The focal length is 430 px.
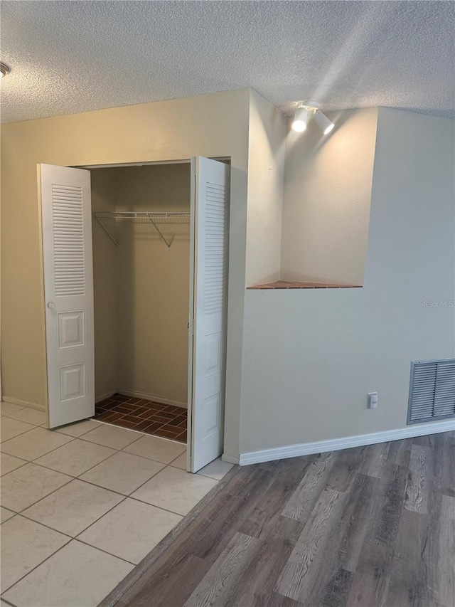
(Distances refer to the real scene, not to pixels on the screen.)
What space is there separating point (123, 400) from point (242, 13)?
10.8 ft

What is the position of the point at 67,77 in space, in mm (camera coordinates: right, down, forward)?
(-927, -1313, 2498)

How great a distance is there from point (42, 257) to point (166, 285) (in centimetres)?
109

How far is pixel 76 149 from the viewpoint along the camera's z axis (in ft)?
10.7

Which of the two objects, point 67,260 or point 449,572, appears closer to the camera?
point 449,572

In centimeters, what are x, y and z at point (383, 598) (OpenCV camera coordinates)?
(66, 125, 183)

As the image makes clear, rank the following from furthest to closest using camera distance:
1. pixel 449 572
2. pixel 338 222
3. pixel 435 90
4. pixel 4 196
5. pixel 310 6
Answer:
pixel 4 196, pixel 338 222, pixel 435 90, pixel 449 572, pixel 310 6

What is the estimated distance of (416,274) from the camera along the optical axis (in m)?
3.17

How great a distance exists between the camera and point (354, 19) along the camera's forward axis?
5.79 feet

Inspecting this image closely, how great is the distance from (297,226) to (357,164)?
1.93 feet

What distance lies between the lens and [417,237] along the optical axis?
10.3 feet

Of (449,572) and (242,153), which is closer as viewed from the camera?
(449,572)

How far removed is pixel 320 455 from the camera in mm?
3029

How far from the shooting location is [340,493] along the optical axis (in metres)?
2.58

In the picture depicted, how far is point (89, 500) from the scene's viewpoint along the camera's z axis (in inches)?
96.3

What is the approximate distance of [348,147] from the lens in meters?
2.99

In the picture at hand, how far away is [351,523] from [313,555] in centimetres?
35

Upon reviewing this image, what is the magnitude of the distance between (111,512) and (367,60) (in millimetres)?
2693

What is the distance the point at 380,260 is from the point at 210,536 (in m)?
2.09

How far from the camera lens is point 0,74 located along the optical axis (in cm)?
238

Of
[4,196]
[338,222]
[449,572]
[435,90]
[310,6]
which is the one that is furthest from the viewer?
[4,196]

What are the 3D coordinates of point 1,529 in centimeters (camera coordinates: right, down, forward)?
(-115, 115, 219)

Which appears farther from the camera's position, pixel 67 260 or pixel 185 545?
pixel 67 260
